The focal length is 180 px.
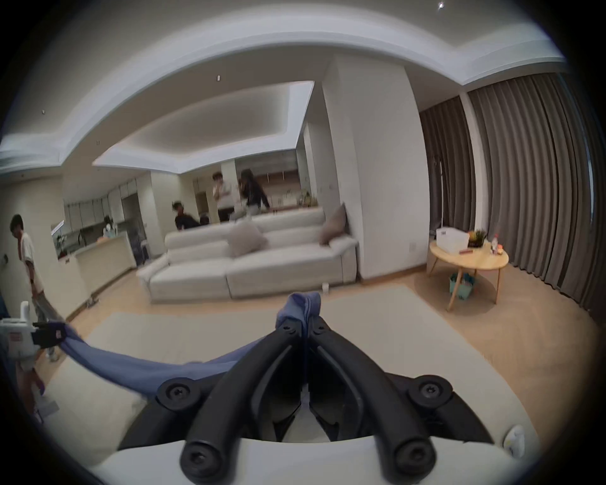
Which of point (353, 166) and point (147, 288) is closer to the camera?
point (353, 166)

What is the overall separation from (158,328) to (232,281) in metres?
1.017

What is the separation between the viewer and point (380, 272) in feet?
5.456

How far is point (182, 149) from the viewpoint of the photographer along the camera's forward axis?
358.4cm

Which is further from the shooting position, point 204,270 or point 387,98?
point 204,270

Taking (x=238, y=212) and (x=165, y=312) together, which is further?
(x=238, y=212)

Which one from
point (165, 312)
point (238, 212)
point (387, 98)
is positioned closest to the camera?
point (387, 98)

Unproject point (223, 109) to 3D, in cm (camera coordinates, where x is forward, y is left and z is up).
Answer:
(227.1, 132.2, 223.0)

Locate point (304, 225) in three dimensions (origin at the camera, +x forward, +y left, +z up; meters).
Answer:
(2.213, -0.027, 0.209)

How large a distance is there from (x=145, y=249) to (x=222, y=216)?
108.65 inches

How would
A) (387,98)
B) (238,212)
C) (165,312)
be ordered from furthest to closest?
(238,212) > (165,312) > (387,98)

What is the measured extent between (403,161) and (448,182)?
5.942 ft

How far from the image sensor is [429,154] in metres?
2.526

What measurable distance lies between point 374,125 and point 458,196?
6.835ft

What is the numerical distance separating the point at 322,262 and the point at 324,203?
6.641 feet

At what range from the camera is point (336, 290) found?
1684 millimetres

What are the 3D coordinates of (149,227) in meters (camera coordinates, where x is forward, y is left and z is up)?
(3.736, 4.173, 0.409)

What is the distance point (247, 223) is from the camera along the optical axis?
208.0 cm

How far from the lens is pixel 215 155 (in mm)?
4594

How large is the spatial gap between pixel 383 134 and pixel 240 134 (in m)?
3.668

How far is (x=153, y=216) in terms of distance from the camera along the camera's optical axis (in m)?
3.672

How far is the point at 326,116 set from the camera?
277.5cm

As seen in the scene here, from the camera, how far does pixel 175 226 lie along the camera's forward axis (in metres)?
4.526
